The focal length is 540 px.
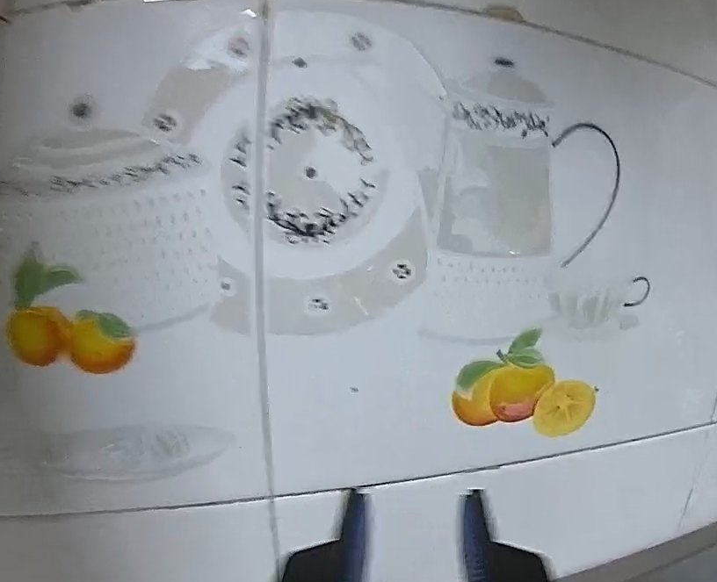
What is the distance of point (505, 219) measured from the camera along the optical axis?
0.886 ft

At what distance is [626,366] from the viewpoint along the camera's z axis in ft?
1.022

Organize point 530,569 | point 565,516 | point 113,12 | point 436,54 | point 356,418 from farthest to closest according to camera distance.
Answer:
point 565,516
point 356,418
point 436,54
point 113,12
point 530,569

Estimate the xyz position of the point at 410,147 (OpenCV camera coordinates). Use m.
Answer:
(0.024, -0.068, 0.251)

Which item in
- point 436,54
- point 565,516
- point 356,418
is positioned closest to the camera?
point 436,54

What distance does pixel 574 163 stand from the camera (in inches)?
10.76

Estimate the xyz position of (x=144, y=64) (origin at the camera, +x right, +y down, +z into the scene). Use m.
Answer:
(-0.095, -0.102, 0.213)

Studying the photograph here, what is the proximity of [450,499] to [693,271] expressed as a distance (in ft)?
0.720

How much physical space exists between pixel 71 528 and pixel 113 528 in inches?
1.00

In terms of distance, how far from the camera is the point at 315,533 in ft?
0.918

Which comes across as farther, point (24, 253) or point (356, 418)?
point (356, 418)

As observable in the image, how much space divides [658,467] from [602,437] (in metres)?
0.075

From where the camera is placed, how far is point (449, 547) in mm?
306

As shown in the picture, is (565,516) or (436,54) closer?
(436,54)

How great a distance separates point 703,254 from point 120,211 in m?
0.346

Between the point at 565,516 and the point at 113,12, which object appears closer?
the point at 113,12

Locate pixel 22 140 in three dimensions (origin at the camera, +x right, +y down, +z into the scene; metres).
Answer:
(-0.152, -0.073, 0.204)

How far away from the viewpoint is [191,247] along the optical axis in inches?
9.25

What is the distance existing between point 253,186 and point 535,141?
0.472ft

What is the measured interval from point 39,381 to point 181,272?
90 mm

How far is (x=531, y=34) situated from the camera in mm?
252

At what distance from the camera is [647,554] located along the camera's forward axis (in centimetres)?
35.3

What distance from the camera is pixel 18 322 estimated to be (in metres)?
0.219
